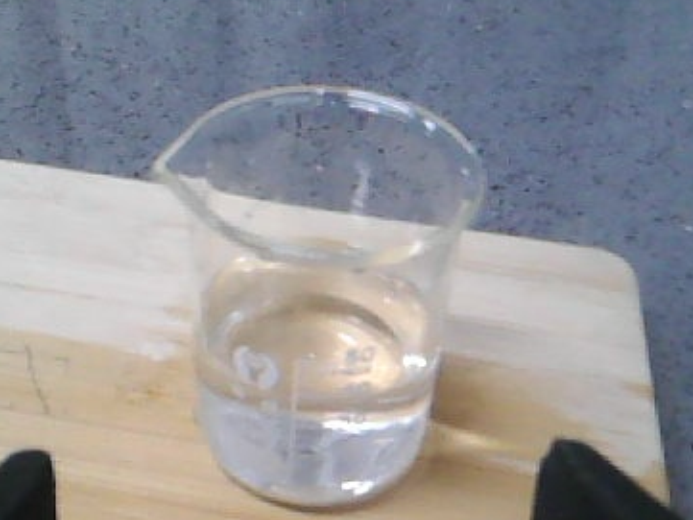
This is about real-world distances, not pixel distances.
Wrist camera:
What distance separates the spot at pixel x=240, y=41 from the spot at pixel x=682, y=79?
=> 16.7 cm
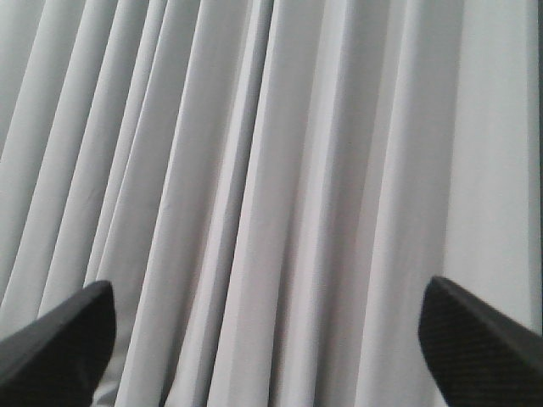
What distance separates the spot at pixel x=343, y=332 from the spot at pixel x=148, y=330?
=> 33.0 cm
